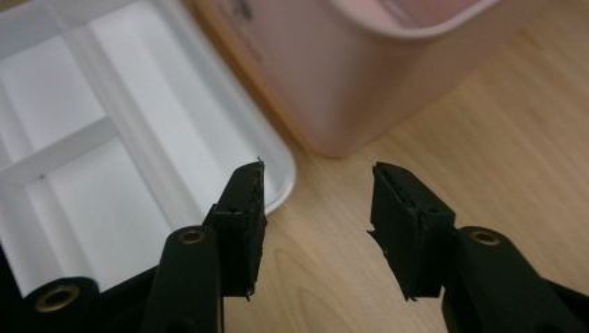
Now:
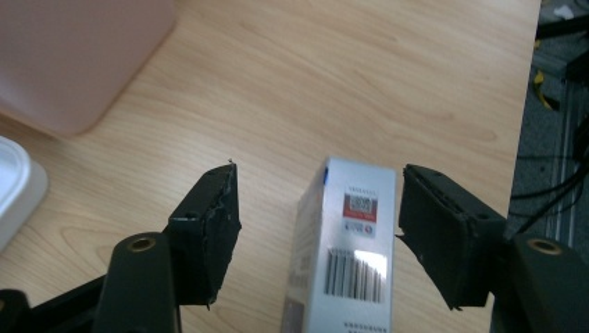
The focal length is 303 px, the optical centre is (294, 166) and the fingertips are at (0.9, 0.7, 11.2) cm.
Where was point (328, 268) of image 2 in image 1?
out of view
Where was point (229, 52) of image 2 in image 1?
[503, 135]
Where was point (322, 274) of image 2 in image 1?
out of view
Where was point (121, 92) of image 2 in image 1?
[383, 133]
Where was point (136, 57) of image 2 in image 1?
[414, 104]
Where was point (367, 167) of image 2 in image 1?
out of view
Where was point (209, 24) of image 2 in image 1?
[493, 94]
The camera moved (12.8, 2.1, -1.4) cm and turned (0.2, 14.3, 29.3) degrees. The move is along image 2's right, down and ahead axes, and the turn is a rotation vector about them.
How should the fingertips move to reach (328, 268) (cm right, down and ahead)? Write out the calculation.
Match in image 1: out of view, so can't triangulate
Depth by eye ~ 12.9 cm
Right of the camera = (x - centre x) * depth / focal length = (328 - 294) * 12.9 / 303 = 1.4 cm
Down from the camera = (y - centre y) * depth / focal length = (268 - 166) * 12.9 / 303 = 4.3 cm
From the fingertips = (right, down, depth) - fingertips = (1.4, 4.3, 12.9) - (0.9, 0.7, 11.2) = (0.5, 3.6, 1.7) cm
Would the fingertips close on that exact spot? no
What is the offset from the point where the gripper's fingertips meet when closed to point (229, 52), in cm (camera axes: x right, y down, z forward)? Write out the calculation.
Match in image 1: (503, 135)
Lens distortion: small
With the camera's turn undone = (503, 135) rotated by (-0.2, -14.3, -29.3) degrees = (374, 70)
Disparity in x = 374 - 229 = 145 px
Pixels from centre = 374 - 294 = 80 px
Depth = (focal length * move right - pixels from centre * move ahead) / disparity = (303 * 12.8 - 80 * (-1.4)) / 145 = (3878.4 - (-112)) / 145 = 3990.4 / 145 = 27.5 cm
Right of the camera = (x - centre x) * depth / focal length = (229 - 294) * 27.5 / 303 = -5.9 cm
Down from the camera = (y - centre y) * depth / focal length = (52 - 166) * 27.5 / 303 = -10.3 cm
From the fingertips = (right, down, depth) - fingertips = (-5.9, -10.3, 27.5) - (0.9, 0.7, 11.2) = (-6.8, -11.0, 16.3) cm
Would the fingertips close on that exact spot? no
